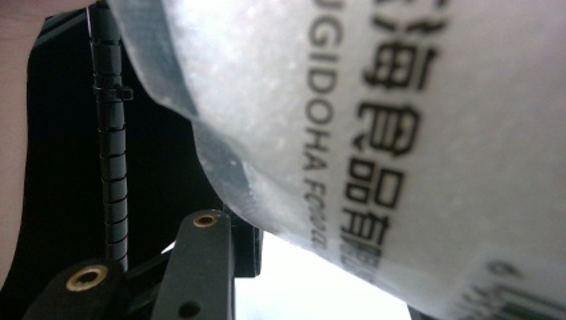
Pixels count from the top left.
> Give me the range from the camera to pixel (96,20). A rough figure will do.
7 inches.
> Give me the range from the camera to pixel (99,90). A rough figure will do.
7 inches.
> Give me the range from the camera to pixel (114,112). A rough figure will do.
7 inches.
